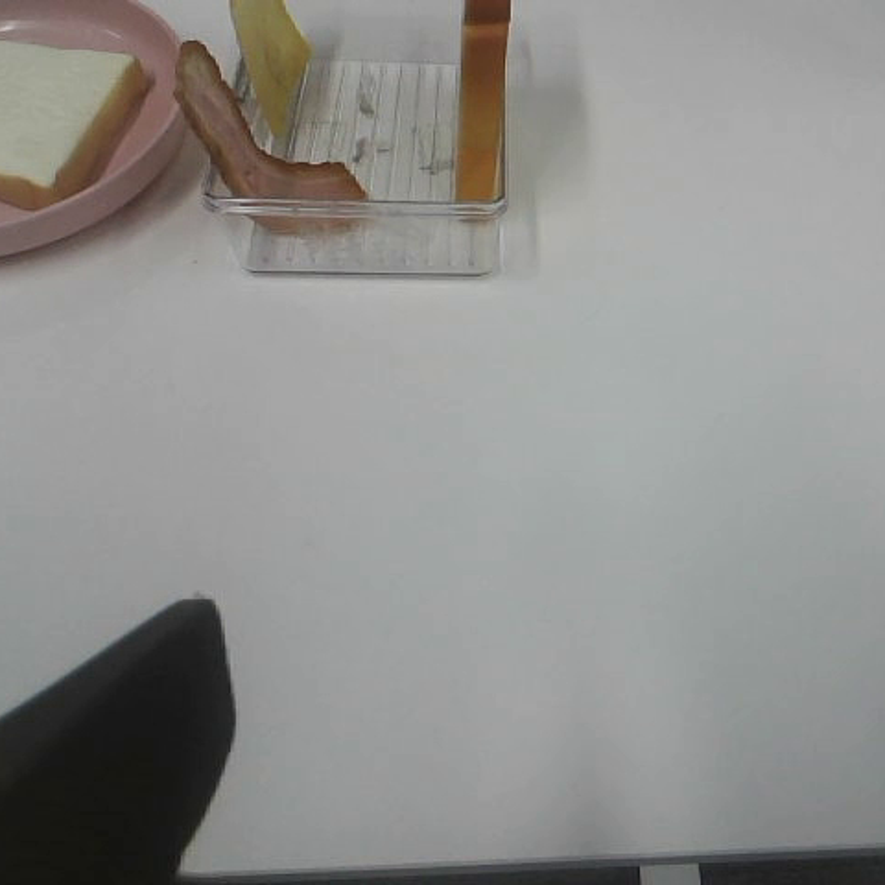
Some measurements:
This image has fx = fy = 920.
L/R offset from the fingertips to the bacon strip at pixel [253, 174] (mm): left by 138
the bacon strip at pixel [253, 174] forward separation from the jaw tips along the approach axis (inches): 13.5
